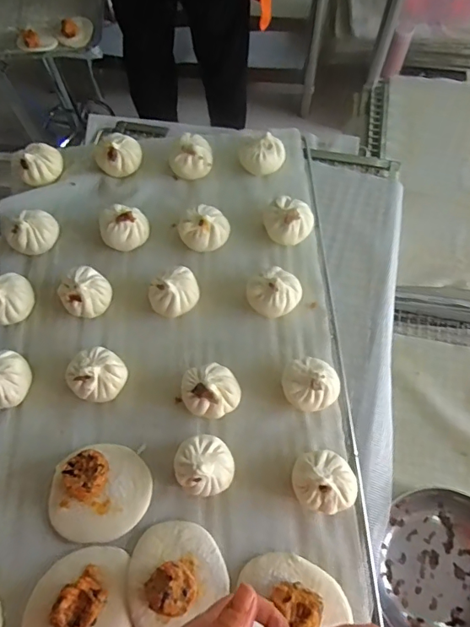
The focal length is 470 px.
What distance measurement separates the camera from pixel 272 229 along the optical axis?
0.54 meters

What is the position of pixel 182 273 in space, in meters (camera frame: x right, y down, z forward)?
(-0.057, -0.044, 0.516)

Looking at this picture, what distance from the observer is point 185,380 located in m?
0.47

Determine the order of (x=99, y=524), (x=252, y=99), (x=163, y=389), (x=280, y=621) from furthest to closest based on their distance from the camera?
(x=252, y=99)
(x=163, y=389)
(x=99, y=524)
(x=280, y=621)

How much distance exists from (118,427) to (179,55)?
4.637 ft

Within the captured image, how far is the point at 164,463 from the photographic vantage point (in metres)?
0.47

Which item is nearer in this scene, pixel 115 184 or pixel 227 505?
pixel 227 505

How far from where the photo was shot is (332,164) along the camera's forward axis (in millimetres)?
624

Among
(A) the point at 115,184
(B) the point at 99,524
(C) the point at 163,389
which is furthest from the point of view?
(A) the point at 115,184

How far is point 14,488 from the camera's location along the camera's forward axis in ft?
1.51

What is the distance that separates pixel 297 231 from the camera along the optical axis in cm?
54.1

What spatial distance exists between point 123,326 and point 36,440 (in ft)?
0.48

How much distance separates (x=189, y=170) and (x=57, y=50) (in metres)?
0.72

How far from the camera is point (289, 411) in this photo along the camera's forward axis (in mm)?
483

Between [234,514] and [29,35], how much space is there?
43.99 inches

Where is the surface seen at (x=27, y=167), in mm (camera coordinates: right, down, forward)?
(-256, -180, 579)

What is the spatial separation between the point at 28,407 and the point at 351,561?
35.3cm

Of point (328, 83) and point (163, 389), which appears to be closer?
point (163, 389)

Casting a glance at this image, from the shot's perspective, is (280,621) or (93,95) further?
(93,95)

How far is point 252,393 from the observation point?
0.49m

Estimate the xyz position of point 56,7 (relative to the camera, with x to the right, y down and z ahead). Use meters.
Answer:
(-0.432, -0.742, 1.136)

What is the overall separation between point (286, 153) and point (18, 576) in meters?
0.56

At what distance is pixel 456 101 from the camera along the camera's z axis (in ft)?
2.48
